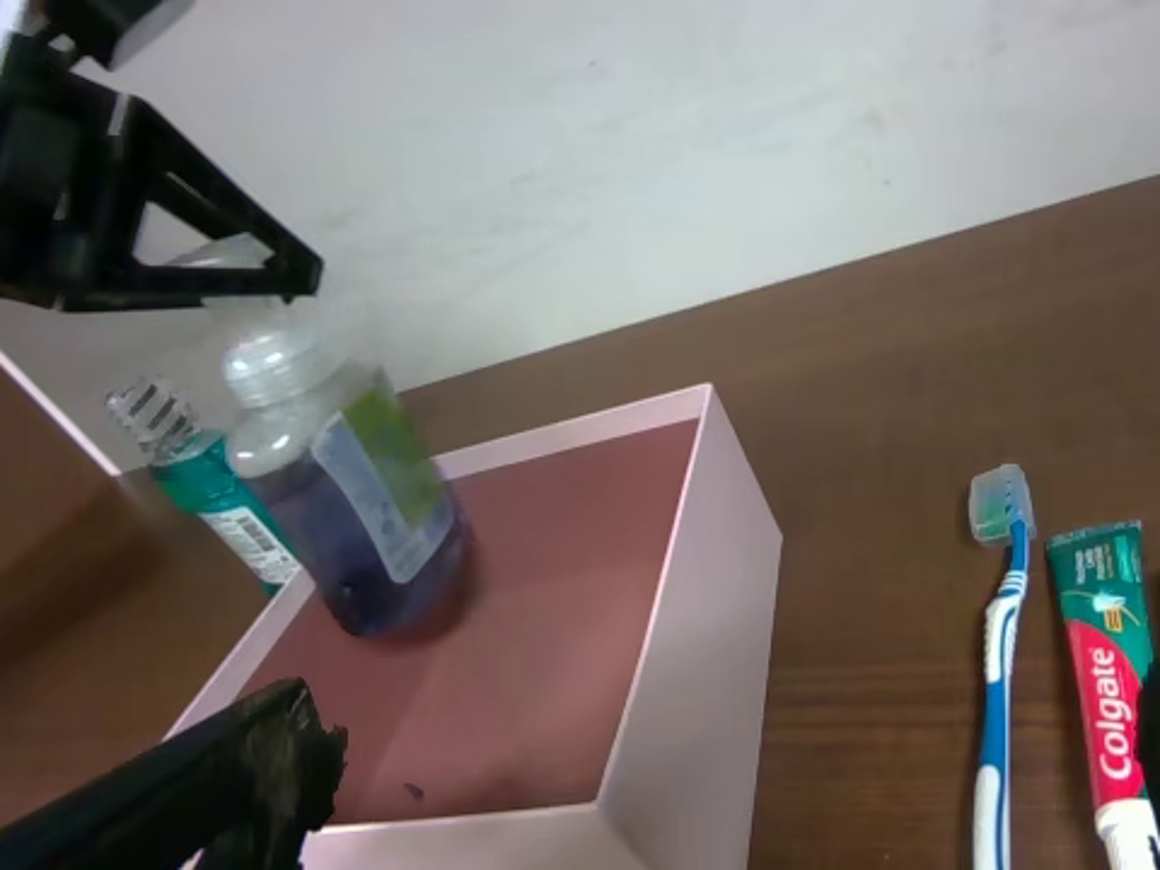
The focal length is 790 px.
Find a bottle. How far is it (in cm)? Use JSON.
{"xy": [325, 450], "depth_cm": 30.6}
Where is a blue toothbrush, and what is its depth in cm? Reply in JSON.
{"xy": [1001, 496], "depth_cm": 32.7}
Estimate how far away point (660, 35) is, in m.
0.545
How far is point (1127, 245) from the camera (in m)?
0.478
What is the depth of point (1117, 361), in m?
0.392
